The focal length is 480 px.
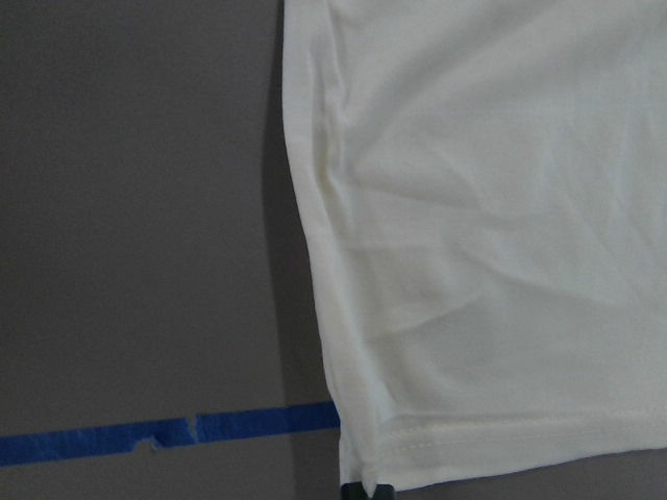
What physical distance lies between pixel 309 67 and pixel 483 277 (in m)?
0.103

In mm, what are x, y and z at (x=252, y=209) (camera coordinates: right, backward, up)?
(-29, -174, 15)

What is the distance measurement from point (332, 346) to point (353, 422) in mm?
26

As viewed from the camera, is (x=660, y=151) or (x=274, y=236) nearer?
(x=274, y=236)

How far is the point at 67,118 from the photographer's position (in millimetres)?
161

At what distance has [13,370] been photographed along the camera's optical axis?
16.4 centimetres

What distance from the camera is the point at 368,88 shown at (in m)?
0.177

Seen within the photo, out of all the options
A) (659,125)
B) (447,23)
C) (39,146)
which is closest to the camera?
(39,146)

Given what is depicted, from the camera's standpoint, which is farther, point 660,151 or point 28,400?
point 660,151

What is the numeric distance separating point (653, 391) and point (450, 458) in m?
0.099

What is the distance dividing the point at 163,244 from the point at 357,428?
9.2cm

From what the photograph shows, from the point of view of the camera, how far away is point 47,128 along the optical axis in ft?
0.527

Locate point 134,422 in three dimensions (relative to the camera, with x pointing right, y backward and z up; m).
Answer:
(-0.070, -0.171, -0.060)

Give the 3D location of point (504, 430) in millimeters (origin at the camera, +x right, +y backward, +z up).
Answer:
(69, -196, -73)

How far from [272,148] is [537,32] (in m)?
0.113

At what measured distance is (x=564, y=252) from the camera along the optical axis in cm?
19.8

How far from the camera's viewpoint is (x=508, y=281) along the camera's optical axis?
19.2cm

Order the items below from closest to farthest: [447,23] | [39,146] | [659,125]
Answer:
[39,146] → [447,23] → [659,125]

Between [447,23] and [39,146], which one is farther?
[447,23]

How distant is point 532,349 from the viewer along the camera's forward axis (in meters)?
0.198

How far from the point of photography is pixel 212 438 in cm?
17.5

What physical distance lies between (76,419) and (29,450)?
1.7 cm

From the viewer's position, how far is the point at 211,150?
0.170 m
